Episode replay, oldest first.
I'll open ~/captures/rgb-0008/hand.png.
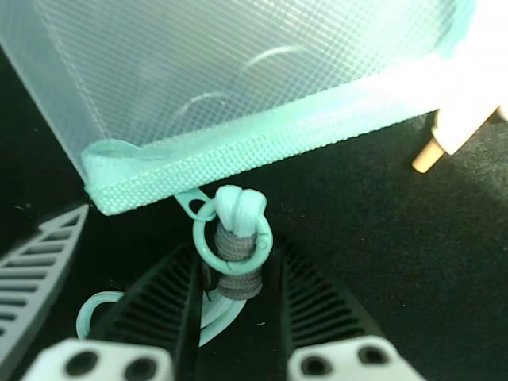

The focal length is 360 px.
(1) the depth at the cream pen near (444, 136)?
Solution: 12.1 cm.
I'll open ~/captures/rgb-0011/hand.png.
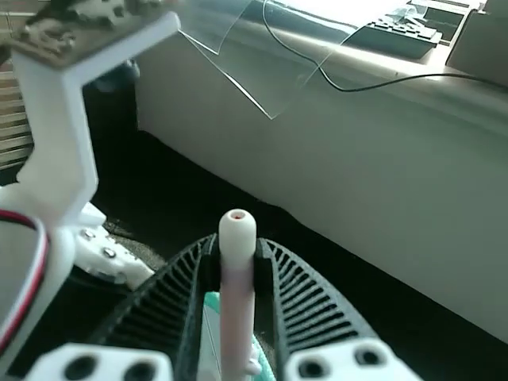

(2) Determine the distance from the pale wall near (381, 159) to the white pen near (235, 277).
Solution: 31.5 cm.
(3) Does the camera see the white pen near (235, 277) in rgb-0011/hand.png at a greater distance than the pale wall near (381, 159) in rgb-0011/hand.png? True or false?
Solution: False.
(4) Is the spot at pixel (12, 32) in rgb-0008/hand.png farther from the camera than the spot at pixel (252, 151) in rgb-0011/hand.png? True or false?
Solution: False.
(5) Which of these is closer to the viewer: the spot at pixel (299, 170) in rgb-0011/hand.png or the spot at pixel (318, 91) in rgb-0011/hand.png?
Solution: The spot at pixel (318, 91) in rgb-0011/hand.png.
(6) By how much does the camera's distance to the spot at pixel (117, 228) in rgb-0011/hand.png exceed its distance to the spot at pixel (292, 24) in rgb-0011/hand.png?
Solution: 9.0 cm.
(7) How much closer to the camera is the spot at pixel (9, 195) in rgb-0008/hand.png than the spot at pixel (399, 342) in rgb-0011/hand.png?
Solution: 26.7 cm.
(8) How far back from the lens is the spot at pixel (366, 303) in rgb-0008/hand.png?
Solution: 16.9 cm.
